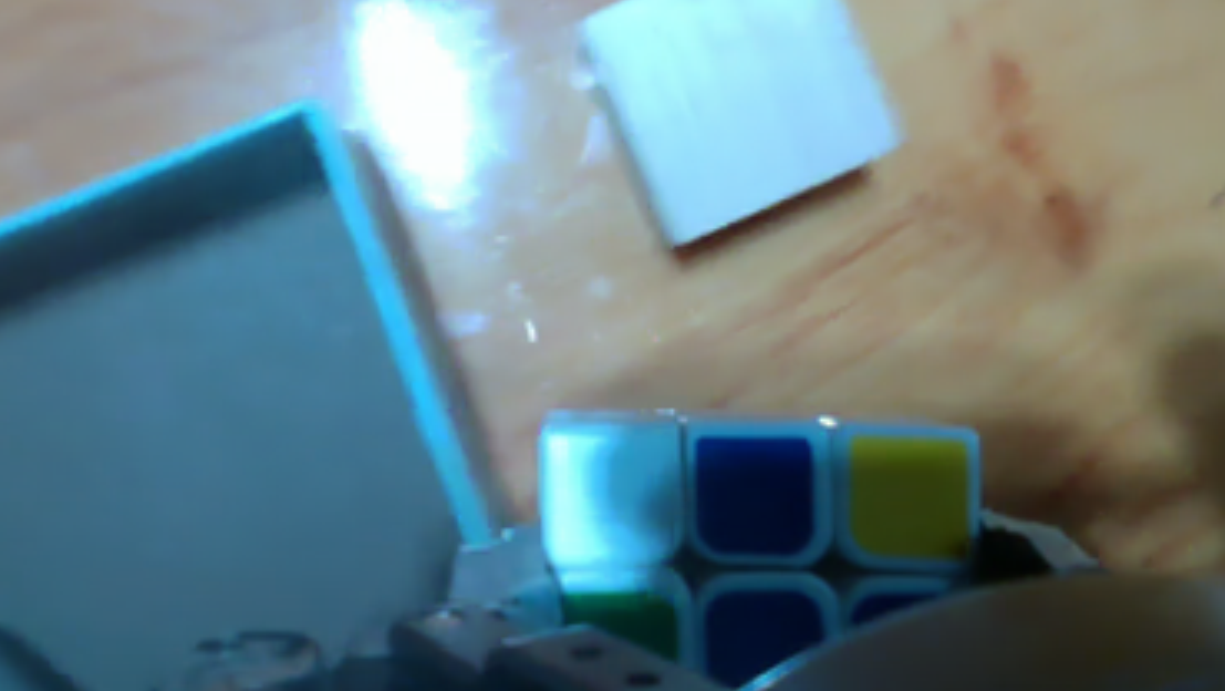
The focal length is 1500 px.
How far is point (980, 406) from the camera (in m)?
0.344
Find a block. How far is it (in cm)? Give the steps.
Location: (738, 81)
Edges: (622, 135), (856, 31)
Apparent span = √((856 - 622)² + (135 - 31)²) = 256 px
True span ≈ 5.0 cm
Distance from the camera = focal length · true span / apparent span = 1500 · 5.0 / 256 = 29.3 cm
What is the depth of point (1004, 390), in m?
0.344
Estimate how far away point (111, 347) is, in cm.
34.6
